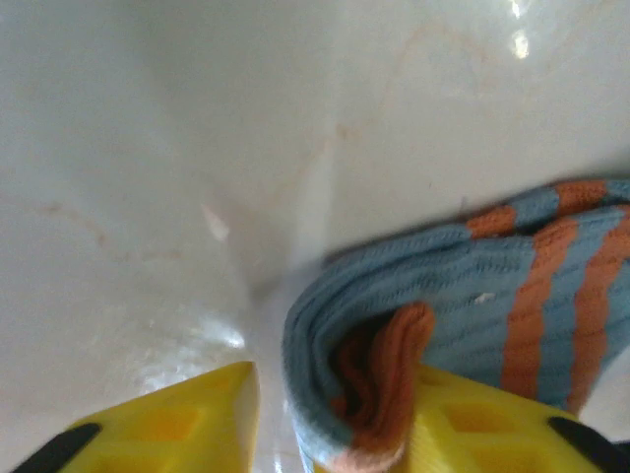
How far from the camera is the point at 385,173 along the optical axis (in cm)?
6.7

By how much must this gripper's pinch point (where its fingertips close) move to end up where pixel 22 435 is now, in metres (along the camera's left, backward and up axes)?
(0.074, -0.002, -0.014)

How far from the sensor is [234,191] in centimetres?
6.2

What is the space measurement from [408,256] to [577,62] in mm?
42

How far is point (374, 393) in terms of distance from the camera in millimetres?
74

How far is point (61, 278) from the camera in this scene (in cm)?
6.5

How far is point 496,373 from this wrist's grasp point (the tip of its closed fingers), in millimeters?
45

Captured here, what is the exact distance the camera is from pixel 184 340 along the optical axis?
3.36 inches

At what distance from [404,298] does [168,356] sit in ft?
0.178

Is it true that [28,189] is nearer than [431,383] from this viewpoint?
Yes

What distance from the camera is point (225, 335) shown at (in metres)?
0.088

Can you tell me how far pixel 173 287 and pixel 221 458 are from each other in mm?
31

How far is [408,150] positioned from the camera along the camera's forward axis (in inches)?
2.56

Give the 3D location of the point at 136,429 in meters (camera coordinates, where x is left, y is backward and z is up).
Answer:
(0.030, -0.065, -0.033)

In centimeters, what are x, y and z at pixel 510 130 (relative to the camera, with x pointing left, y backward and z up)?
(-3.4, -6.7, 1.8)

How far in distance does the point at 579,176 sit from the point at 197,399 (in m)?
0.089

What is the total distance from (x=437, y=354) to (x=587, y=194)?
46 millimetres

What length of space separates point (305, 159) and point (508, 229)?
45mm

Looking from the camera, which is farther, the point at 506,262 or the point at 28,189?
the point at 506,262

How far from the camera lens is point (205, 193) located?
6.1cm

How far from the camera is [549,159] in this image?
0.245 feet

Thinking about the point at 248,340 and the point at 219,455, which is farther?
the point at 248,340

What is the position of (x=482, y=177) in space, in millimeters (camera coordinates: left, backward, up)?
(-32, -74, 11)

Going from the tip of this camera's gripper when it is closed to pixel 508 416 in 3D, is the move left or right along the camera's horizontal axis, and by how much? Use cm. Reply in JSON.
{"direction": "right", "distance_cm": 3.1}
